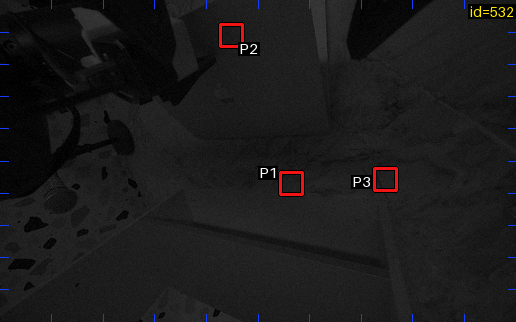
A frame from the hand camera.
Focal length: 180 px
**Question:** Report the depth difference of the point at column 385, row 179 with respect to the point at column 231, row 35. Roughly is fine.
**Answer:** 9 centimeters.

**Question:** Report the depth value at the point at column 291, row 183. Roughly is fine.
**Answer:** 38 centimeters.

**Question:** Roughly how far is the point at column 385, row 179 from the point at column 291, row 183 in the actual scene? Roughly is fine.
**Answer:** 16 centimeters.

